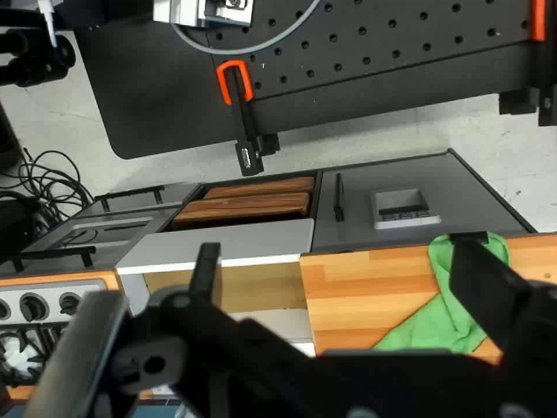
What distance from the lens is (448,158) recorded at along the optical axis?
1128mm

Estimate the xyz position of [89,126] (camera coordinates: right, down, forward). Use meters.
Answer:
(-0.616, -0.267, 1.369)

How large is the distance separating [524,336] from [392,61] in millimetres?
360

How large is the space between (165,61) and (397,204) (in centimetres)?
58.5

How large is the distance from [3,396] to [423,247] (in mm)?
906

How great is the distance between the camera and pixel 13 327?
824 millimetres

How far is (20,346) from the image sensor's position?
2.743 feet

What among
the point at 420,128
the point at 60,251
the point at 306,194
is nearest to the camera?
the point at 60,251

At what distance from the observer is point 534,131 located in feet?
3.76

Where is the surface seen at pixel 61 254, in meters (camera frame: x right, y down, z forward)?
(-0.447, 0.094, 0.867)

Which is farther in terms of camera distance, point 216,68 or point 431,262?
point 431,262

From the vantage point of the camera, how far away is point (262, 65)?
427mm

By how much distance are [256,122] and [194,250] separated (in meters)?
0.41

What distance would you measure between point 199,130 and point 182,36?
0.10 m

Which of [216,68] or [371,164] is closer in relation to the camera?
[216,68]

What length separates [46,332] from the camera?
81.1cm

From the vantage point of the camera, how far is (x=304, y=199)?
98.8 centimetres

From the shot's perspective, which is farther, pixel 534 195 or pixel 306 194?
pixel 534 195

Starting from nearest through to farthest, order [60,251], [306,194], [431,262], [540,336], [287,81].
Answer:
[540,336] → [287,81] → [431,262] → [60,251] → [306,194]

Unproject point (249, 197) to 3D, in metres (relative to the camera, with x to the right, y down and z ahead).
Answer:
(-0.076, -0.031, 1.093)

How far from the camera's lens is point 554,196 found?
1206mm

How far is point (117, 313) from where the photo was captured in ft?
0.35
